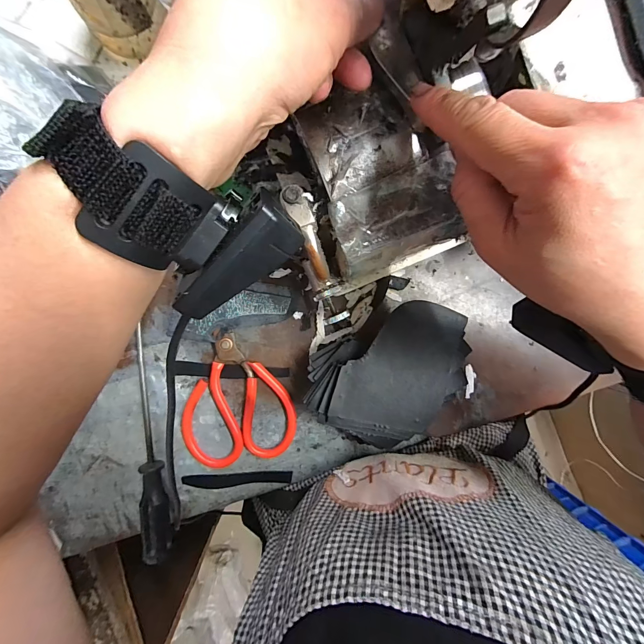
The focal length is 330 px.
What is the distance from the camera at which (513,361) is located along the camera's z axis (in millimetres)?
333

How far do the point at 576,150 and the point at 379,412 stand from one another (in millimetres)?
220

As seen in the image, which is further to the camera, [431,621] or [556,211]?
[431,621]

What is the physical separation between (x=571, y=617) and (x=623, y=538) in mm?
579

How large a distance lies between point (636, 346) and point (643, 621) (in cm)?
12.4

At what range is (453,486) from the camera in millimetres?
234

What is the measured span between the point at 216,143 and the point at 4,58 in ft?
0.639

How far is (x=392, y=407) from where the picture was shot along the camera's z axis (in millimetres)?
278

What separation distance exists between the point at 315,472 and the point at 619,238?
0.304 metres

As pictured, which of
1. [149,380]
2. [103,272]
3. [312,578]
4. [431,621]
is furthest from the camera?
[149,380]

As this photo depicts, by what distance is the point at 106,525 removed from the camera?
0.320 meters

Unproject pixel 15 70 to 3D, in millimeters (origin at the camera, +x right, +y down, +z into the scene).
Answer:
(-180, -147, 191)

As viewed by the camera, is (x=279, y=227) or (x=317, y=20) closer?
(x=317, y=20)

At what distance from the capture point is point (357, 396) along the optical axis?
27.5cm

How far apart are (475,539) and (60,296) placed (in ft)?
0.738

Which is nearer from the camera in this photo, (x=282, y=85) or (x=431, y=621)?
(x=282, y=85)

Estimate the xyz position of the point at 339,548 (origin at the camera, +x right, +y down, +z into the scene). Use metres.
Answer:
(0.010, 0.130, 0.187)

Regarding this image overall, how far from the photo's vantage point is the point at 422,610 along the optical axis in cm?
14.8

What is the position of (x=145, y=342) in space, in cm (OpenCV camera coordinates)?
(-16.9, 1.9, 31.1)

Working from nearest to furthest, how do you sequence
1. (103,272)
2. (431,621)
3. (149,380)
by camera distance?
(103,272)
(431,621)
(149,380)

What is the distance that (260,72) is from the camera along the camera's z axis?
10.5 cm

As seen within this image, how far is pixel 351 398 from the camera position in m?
0.274

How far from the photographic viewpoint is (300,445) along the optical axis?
329 mm
